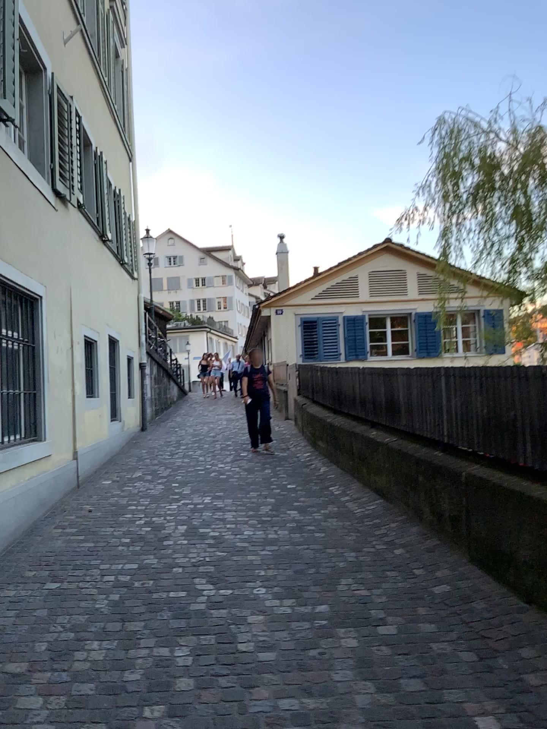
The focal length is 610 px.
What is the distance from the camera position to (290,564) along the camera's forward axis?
4.15 meters

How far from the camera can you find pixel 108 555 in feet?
14.0

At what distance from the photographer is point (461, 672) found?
8.94ft

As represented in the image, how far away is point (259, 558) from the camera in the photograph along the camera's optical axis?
4.27m

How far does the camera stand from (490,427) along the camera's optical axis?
387 centimetres

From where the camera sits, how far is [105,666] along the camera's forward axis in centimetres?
279

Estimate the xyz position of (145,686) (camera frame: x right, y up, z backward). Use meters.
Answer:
(-0.55, -1.43, -2.63)

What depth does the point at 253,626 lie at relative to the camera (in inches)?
125

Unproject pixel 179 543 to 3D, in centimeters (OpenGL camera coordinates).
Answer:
(-70, -141, -456)

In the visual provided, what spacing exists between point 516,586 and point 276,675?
152cm

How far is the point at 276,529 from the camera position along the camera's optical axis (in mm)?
4973

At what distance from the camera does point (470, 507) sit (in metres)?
4.03

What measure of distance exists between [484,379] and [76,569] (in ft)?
9.66

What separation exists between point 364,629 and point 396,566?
3.24ft

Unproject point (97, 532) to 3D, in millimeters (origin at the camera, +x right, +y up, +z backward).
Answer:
(-1388, -1392, -4797)
